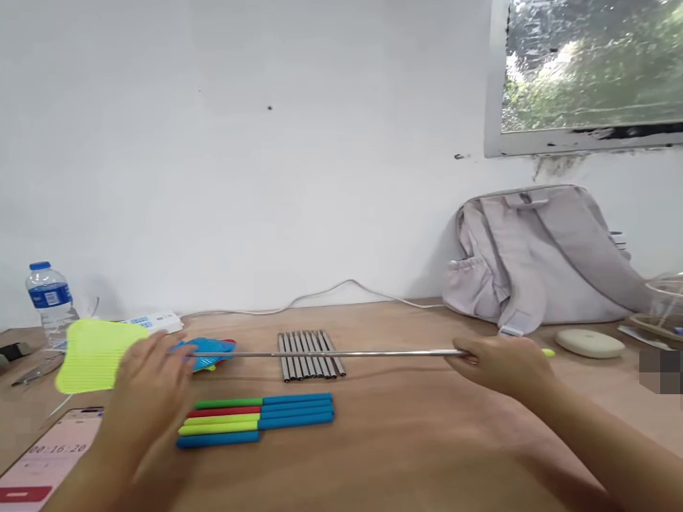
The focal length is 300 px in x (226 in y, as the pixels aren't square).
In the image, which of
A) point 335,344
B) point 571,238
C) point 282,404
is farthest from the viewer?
point 571,238

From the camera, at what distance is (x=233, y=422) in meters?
0.358

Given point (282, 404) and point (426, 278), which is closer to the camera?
point (282, 404)

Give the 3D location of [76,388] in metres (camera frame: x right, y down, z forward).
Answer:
(-0.302, 0.201, 0.300)

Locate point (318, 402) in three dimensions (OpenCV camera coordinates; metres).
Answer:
(-0.032, 0.250, 0.401)

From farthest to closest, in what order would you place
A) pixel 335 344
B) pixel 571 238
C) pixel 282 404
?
pixel 571 238 → pixel 335 344 → pixel 282 404

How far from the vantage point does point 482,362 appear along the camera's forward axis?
36.8cm

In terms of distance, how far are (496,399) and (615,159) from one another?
2.620 feet

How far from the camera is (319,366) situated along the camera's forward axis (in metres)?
0.491

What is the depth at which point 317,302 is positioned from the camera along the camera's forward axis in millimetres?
757

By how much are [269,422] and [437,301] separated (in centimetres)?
53.0

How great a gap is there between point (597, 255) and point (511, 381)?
1.581ft

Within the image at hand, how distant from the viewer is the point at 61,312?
539mm

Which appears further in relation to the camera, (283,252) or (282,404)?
(283,252)

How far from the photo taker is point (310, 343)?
56.4cm

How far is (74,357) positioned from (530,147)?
105.6 cm

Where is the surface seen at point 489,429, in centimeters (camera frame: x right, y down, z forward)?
(16.4, 26.2, 39.1)

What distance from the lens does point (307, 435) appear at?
35.8cm

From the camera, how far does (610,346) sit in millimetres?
557

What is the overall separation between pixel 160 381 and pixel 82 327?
14.9 cm

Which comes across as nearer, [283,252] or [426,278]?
[283,252]

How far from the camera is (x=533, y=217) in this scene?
0.744m

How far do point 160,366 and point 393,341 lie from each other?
1.344ft
